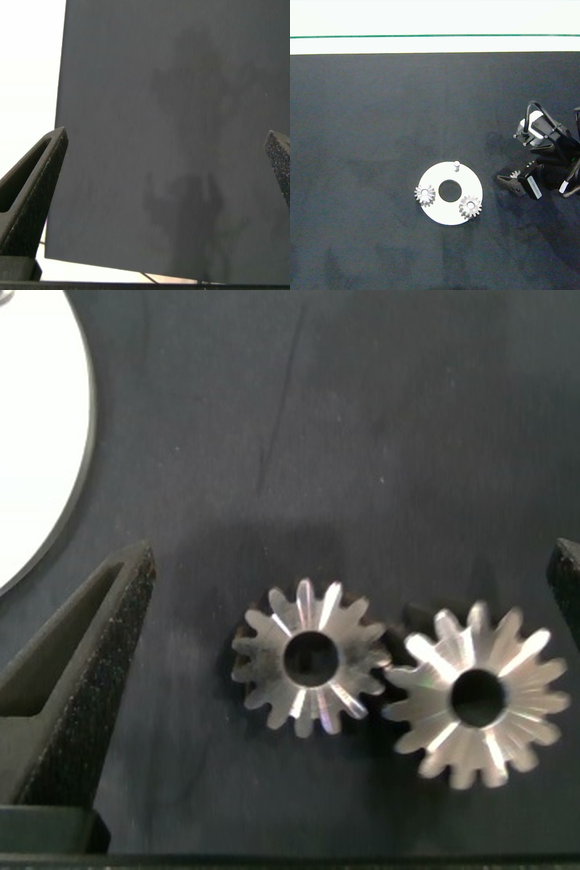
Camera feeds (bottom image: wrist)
Operator: For this image, determine the depth of the smaller gear at <310, 659>. Answer in inches. Just the number.
Robot: 6.0
Operator: Which is the more distant of the spot at pixel <522, 710> and the spot at pixel <276, 325>?
Robot: spot at pixel <276, 325>
Operator: What distance separates the smaller gear at <310, 659> from the larger gear at <476, 692>? Answer in inches. Just the number.
Robot: 1.9
Operator: what depth is the larger gear at <476, 692> at
Answer in inches. Just the number.
Robot: 5.6
Operator: How far is the spot at pixel <253, 422> from where the picture was taken? Answer in inches. Just the number.
Robot: 6.3
